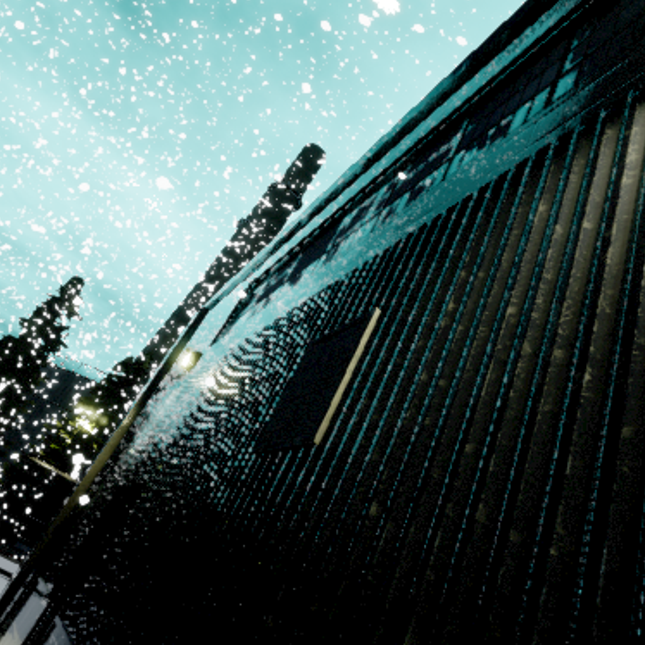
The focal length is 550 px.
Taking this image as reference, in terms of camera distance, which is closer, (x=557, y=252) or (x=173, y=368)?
(x=557, y=252)

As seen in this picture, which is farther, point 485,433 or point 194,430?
point 194,430

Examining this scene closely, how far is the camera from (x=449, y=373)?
2507 mm

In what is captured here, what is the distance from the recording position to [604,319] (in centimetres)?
183

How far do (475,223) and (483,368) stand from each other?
127 centimetres

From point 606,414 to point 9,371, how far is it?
53.0m

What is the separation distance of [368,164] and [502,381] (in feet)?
18.9

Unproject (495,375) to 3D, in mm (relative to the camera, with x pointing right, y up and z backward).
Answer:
(703, -207, -2193)

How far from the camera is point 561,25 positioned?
428 cm

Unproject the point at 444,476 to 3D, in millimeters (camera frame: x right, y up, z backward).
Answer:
(467, -576, -2109)

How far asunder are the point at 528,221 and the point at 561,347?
98 centimetres

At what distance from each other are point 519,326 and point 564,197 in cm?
77

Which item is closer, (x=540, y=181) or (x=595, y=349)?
(x=595, y=349)

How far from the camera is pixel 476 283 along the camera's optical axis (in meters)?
2.78

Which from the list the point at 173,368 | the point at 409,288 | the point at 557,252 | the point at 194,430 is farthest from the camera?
the point at 173,368

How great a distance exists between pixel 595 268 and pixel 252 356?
4.69 m

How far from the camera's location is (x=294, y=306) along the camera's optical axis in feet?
20.0

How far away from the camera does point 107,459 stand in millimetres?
11971

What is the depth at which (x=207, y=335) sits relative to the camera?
36.0ft

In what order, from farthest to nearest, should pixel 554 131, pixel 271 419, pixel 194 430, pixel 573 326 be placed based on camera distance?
1. pixel 194 430
2. pixel 271 419
3. pixel 554 131
4. pixel 573 326

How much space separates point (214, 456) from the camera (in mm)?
5091

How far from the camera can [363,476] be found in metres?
2.63

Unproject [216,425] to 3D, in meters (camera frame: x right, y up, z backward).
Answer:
(-1.04, -1.01, -5.76)
